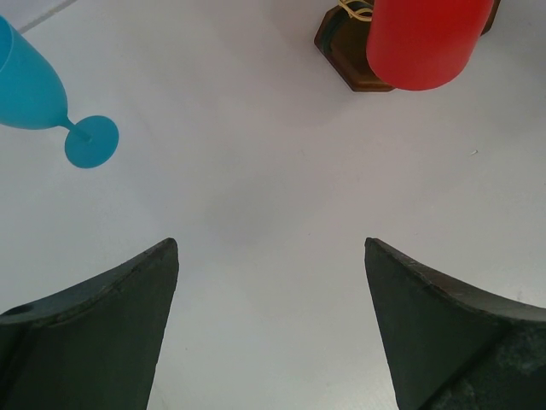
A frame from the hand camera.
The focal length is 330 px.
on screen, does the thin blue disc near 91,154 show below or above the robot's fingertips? above
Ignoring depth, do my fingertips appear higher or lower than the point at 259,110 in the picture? lower
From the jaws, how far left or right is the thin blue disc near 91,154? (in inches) 9.2 in to the left
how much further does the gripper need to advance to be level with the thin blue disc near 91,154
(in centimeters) 24.3 cm
